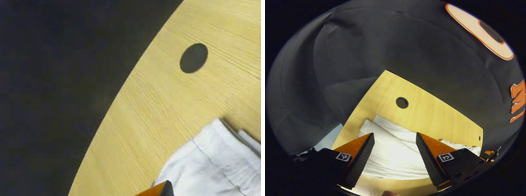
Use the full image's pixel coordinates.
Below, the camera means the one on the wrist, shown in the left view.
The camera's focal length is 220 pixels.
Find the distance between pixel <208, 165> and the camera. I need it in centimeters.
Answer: 24.2 centimeters or so.
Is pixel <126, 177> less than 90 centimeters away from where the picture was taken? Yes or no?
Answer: yes
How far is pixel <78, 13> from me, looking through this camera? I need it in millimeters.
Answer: Around 368 millimeters.
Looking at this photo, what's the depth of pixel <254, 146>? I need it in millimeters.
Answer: Depth: 205 millimeters.
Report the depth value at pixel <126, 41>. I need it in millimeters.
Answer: Estimated at 456 millimeters.
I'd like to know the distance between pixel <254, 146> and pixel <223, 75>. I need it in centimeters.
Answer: It's about 13.0 centimeters.
